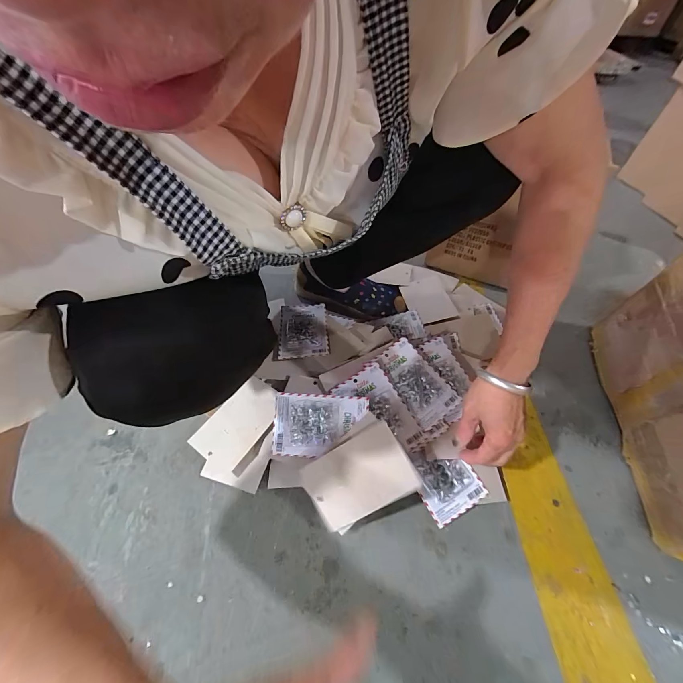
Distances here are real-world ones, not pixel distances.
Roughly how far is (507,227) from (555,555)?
524 mm

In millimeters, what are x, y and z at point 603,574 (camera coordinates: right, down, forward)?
(312, 278, 377)

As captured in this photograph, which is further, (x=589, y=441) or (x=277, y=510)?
(x=589, y=441)

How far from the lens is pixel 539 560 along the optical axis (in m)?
0.384

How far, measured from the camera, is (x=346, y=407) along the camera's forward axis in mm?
423

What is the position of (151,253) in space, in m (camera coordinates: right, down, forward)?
(-0.099, -0.046, 0.165)

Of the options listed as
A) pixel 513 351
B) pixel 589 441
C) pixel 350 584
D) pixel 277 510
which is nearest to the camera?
pixel 513 351

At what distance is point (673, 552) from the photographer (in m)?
0.379

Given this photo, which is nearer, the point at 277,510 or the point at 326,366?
the point at 277,510

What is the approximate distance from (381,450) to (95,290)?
310mm

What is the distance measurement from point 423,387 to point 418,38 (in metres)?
0.359

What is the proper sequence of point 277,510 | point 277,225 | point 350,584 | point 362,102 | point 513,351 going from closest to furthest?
point 362,102 < point 277,225 < point 513,351 < point 350,584 < point 277,510

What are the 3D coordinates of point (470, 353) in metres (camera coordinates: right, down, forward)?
(0.219, 0.021, 0.537)

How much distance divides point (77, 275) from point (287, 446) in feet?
1.059

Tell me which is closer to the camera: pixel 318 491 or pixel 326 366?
pixel 318 491

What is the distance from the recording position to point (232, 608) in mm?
346

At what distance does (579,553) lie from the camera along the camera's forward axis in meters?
0.393

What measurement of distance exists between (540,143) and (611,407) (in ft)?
1.514

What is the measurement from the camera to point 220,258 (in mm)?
184

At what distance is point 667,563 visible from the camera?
0.388 metres

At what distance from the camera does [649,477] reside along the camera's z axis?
0.419 meters

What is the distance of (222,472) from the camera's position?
415mm

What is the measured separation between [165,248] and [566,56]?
265mm
